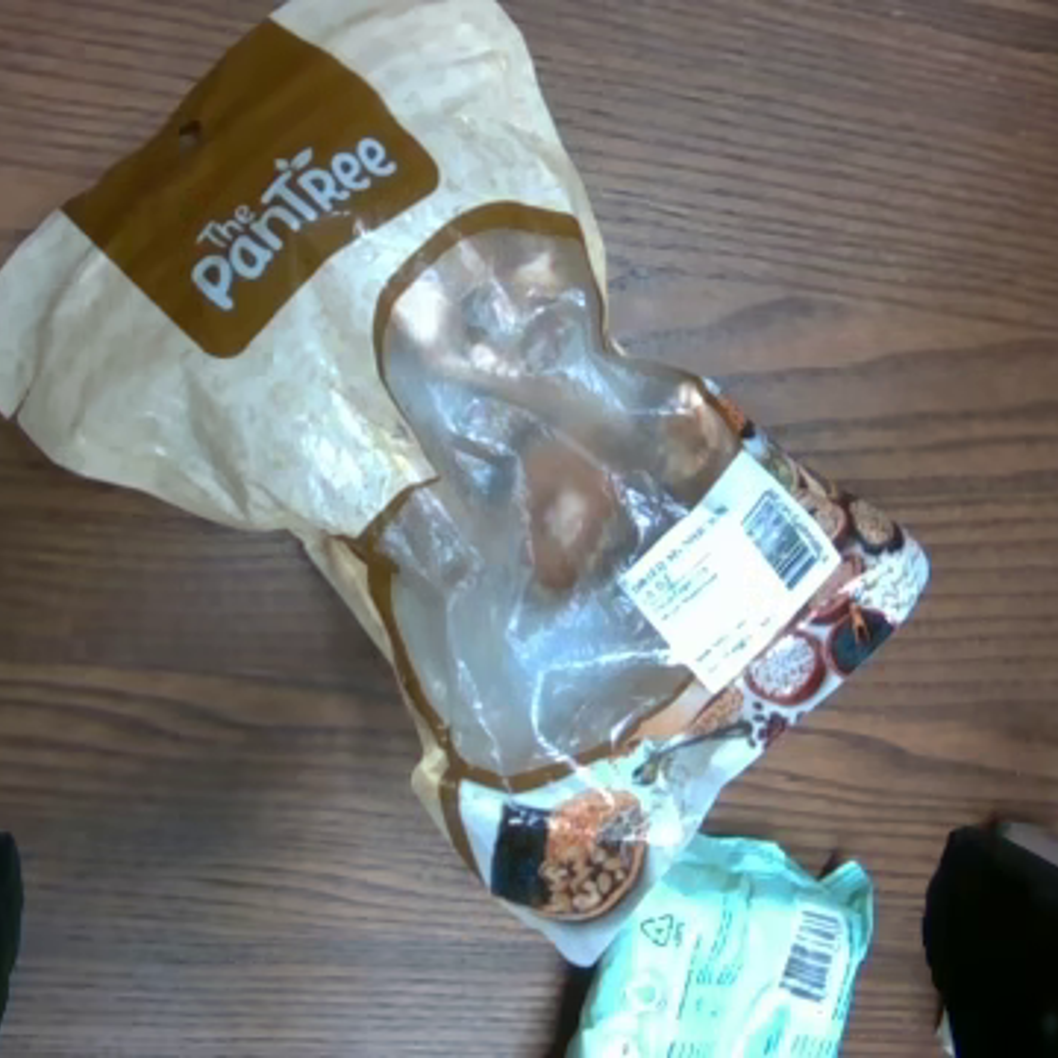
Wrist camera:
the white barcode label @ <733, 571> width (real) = 5cm
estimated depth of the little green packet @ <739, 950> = 26cm
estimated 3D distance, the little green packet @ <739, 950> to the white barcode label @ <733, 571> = 11cm
